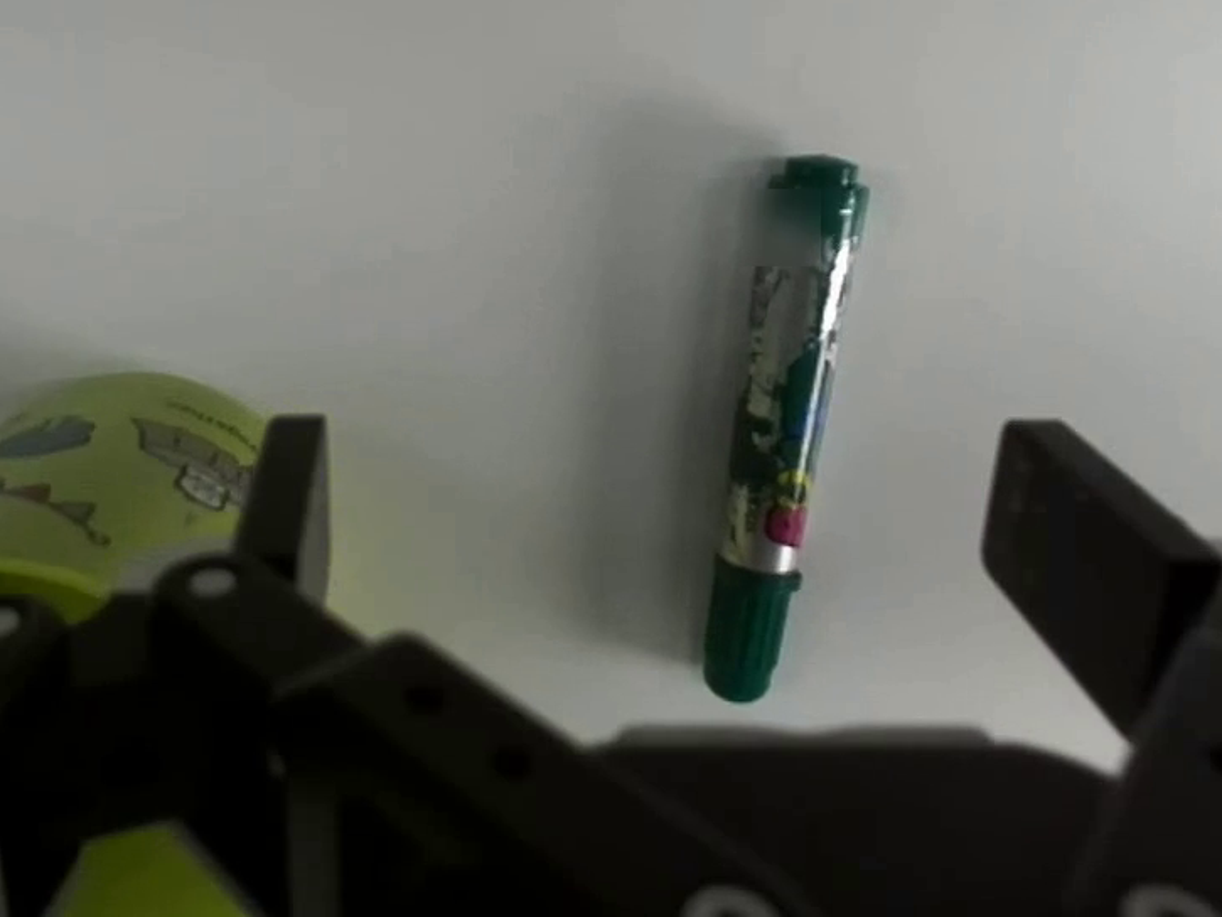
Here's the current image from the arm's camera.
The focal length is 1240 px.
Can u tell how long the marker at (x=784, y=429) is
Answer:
0.121 m.
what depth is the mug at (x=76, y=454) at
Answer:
0.214 m.
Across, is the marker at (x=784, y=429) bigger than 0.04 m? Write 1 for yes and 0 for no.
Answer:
0
